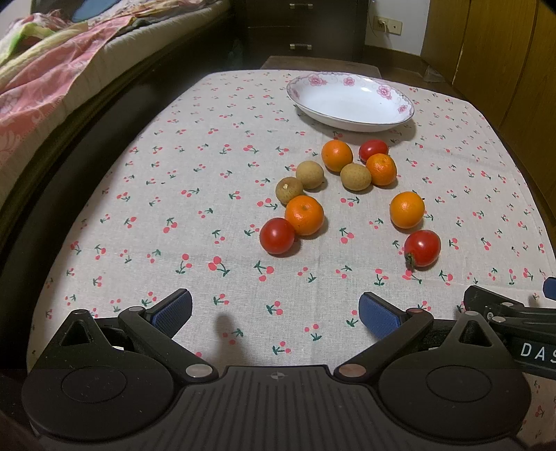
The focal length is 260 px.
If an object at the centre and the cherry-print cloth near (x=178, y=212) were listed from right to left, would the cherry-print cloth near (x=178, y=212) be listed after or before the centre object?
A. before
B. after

B

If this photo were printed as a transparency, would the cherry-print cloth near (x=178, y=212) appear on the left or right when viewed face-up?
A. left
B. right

A

